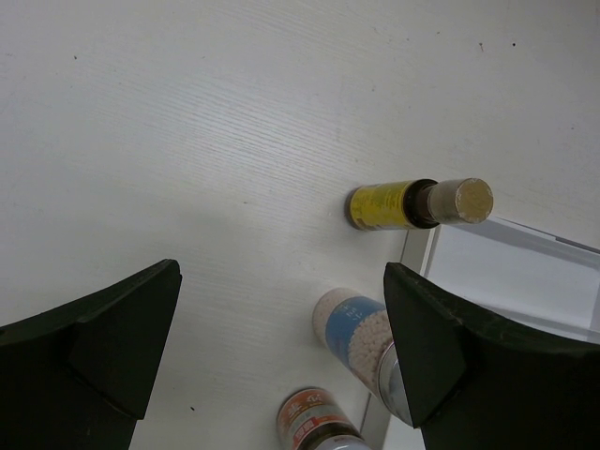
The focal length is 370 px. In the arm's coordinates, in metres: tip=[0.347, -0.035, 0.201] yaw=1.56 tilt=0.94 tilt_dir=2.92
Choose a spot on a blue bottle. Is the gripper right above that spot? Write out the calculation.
Blue bottle: pixel (352, 330)
Going straight down, the gripper lands at: (229, 251)
Gap right in the image ≈ 0.081 m
Gap up in the image ≈ -0.054 m
Image right, in the arm's axes = (cos(yaw), sin(yaw)) = (cos(1.56), sin(1.56)) = (0.011, 1.000)
Image up, in the arm's axes = (-sin(yaw), cos(yaw)) = (-1.000, 0.011)
Move = gap right · image right + gap up · image up = 0.081 · (0.011, 1.000) + (-0.054) · (-1.000, 0.011) = (0.055, 0.080) m
New position = tip + move = (0.347, -0.035) + (0.055, 0.080) = (0.402, 0.045) m
Length of the move = √(0.055² + 0.080²) = 0.097 m
Lined up (within 0.02 m)? 0.097 ≥ 0.02, so no
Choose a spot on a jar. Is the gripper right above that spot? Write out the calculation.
Jar: pixel (305, 420)
Going straight down, the gripper lands at: (229, 251)
Gap right in the image ≈ 0.058 m
Gap up in the image ≈ -0.137 m
Image right, in the arm's axes = (cos(yaw), sin(yaw)) = (cos(1.56), sin(1.56)) = (0.011, 1.000)
Image up, in the arm's axes = (-sin(yaw), cos(yaw)) = (-1.000, 0.011)
Move = gap right · image right + gap up · image up = 0.058 · (0.011, 1.000) + (-0.137) · (-1.000, 0.011) = (0.138, 0.056) m
New position = tip + move = (0.347, -0.035) + (0.138, 0.056) = (0.485, 0.021) m
Length of the move = √(0.138² + 0.056²) = 0.149 m
Lined up (within 0.02 m)? 0.149 ≥ 0.02, so no
